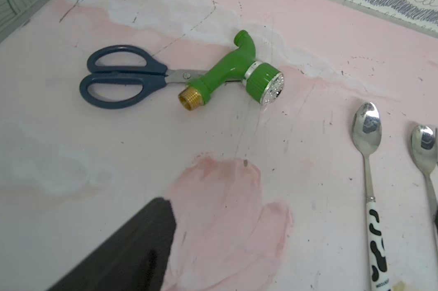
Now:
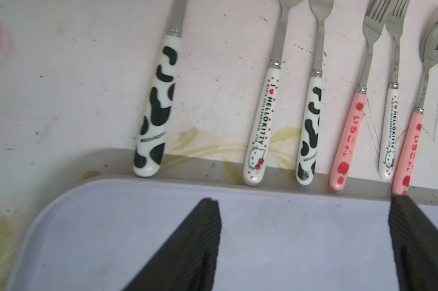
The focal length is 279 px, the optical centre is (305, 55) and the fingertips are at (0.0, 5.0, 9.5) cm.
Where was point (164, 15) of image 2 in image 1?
[361, 190]
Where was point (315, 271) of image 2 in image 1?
out of view
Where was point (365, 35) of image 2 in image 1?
out of view
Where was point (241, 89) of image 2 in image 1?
[421, 243]
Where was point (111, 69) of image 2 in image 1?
[342, 231]
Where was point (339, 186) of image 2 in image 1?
out of view
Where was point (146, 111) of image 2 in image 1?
[372, 261]
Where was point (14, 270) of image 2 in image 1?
out of view
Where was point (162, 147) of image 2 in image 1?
out of view
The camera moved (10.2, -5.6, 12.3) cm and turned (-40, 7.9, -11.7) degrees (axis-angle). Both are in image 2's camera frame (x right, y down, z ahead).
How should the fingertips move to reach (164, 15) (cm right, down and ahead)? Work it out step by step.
Same point in image 1: (361, 190)
Lens distortion: small
With the camera's turn undone = (361, 190) rotated by (40, -7.9, 11.7) degrees = (311, -11)
Parallax in x = 311 − 164 = 147 px
Pixels from centre = 311 − 305 = 6 px
Depth = (focal length × move right − pixels from centre × move ahead) ÷ parallax = (279 × 10.2 − 6 × 12.3) ÷ 147 = (2845.8 − 73.8) ÷ 147 = 2772 ÷ 147 = 18.9 cm
Right of the camera ≈ -9.6 cm
Down from the camera ≈ -2.5 cm
From the fingertips = (right, down, depth) − fingertips = (-9.6, -2.5, 18.9) − (0.0, 5.0, 9.5) = (-9.6, -7.5, 9.4) cm
Between the fingers? no
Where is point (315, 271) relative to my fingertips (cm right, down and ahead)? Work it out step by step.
Same point in image 1: out of view, so can't triangulate
Depth ≈ 24.0 cm
Right of the camera ≈ 0.9 cm
Down from the camera ≈ 17.5 cm
From the fingertips = (right, down, depth) − fingertips = (0.9, 17.5, 24.0) − (0.0, 5.0, 9.5) = (0.9, 12.5, 14.5) cm
Between the fingers? no
